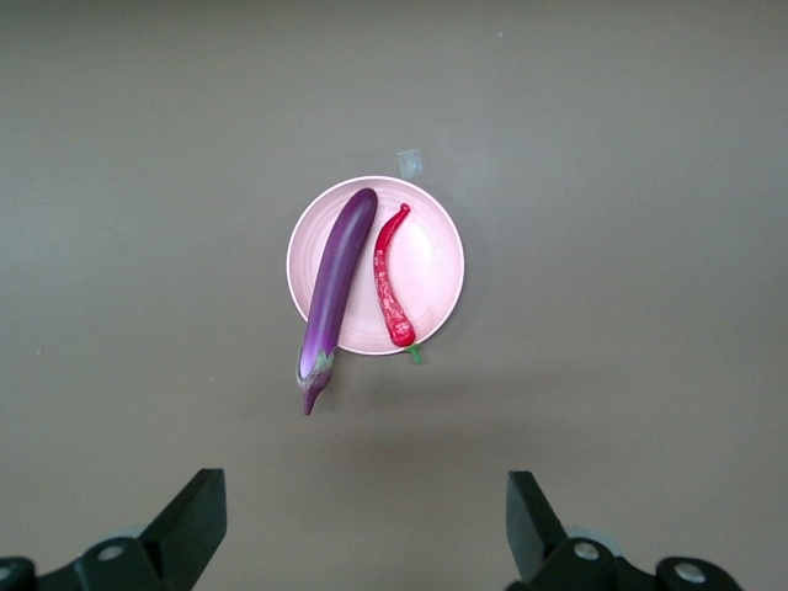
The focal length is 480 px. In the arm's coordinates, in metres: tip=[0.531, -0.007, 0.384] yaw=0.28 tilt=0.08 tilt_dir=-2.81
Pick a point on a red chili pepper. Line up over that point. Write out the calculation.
Red chili pepper: pixel (400, 329)
Going straight down, the gripper lands at: (416, 325)
Offset right in the picture ≈ -0.017 m
Offset up in the picture ≈ -0.001 m
Picture right, in the arm's axes = (cos(yaw), sin(yaw)) = (cos(0.28), sin(0.28)) = (0.961, 0.276)
Picture up, in the arm's axes = (-sin(yaw), cos(yaw)) = (-0.276, 0.961)
Move = offset right * picture right + offset up * picture up = -0.017 * (0.961, 0.276) + (-0.001) * (-0.276, 0.961) = (-0.016, -0.006) m
New position = tip + move = (0.531, -0.007) + (-0.016, -0.006) = (0.515, -0.013) m
Distance to move = sqrt((-0.016)^2 + (-0.006)^2) = 0.017 m
Lined up already (within 0.02 m)? 0.017 < 0.02, so yes
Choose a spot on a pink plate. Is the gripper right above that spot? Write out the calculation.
Pink plate: pixel (425, 255)
Going straight down, the gripper lands at: (416, 325)
Offset right in the picture ≈ 0.010 m
Offset up in the picture ≈ 0.078 m
Picture right, in the arm's axes = (cos(yaw), sin(yaw)) = (cos(0.28), sin(0.28)) = (0.961, 0.276)
Picture up, in the arm's axes = (-sin(yaw), cos(yaw)) = (-0.276, 0.961)
Move = offset right * picture right + offset up * picture up = 0.010 * (0.961, 0.276) + 0.078 * (-0.276, 0.961) = (-0.012, 0.078) m
New position = tip + move = (0.531, -0.007) + (-0.012, 0.078) = (0.519, 0.071) m
Distance to move = sqrt((-0.012)^2 + 0.078^2) = 0.079 m
Lined up (within 0.02 m)? 0.079 >= 0.02, so no
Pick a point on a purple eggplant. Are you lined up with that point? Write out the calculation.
Purple eggplant: pixel (349, 234)
Going straight down, the gripper lands at: (416, 325)
Offset right in the picture ≈ -0.071 m
Offset up in the picture ≈ 0.101 m
Picture right, in the arm's axes = (cos(yaw), sin(yaw)) = (cos(0.28), sin(0.28)) = (0.961, 0.276)
Picture up, in the arm's axes = (-sin(yaw), cos(yaw)) = (-0.276, 0.961)
Move = offset right * picture right + offset up * picture up = -0.071 * (0.961, 0.276) + 0.101 * (-0.276, 0.961) = (-0.096, 0.077) m
New position = tip + move = (0.531, -0.007) + (-0.096, 0.077) = (0.435, 0.070) m
Distance to move = sqrt((-0.096)^2 + 0.077^2) = 0.123 m
Lined up (within 0.02 m)? 0.123 >= 0.02, so no
